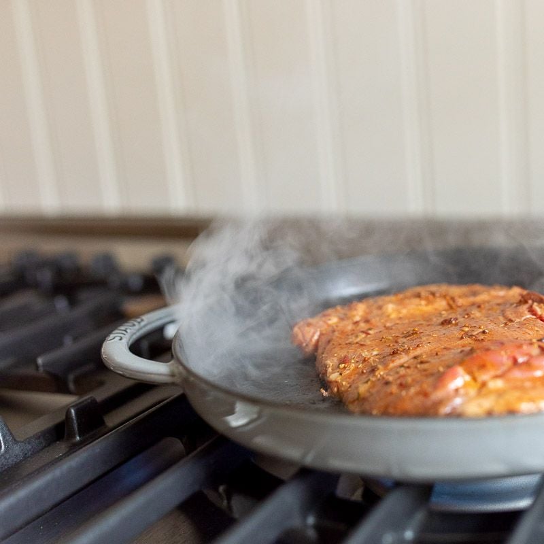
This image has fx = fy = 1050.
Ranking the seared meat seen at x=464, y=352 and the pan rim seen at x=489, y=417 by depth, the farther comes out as the seared meat.
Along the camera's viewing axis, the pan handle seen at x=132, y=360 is 520 mm out.
